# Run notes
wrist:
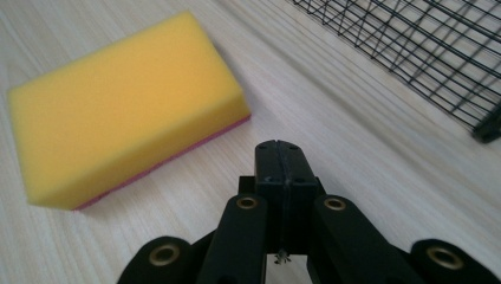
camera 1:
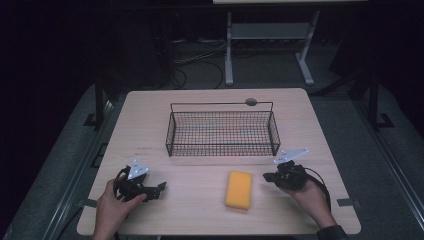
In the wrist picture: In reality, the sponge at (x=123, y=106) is 71 mm wide.
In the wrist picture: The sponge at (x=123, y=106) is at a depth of 126 mm.
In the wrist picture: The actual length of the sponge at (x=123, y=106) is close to 108 mm.
